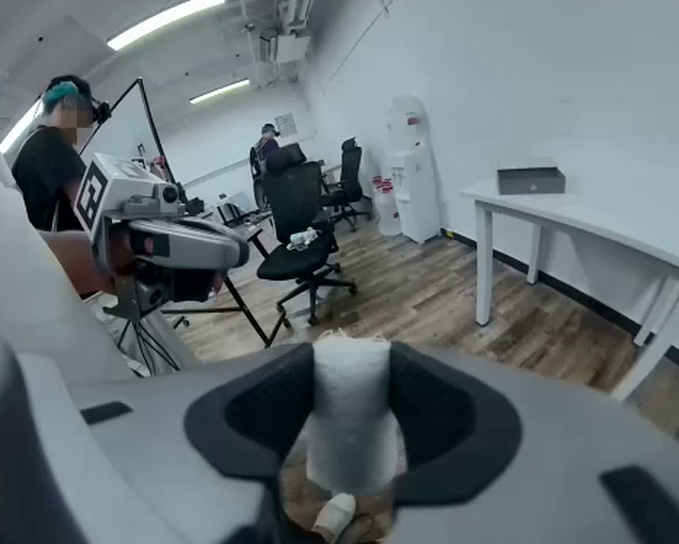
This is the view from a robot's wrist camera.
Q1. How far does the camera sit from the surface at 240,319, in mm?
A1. 1840

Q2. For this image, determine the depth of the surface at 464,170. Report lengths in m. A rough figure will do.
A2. 1.34

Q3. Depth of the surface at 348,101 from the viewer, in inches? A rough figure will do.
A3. 99

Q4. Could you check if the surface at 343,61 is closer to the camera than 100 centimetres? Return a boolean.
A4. False

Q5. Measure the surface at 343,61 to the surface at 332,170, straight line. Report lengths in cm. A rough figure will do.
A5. 153

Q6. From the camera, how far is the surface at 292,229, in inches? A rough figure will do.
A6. 65

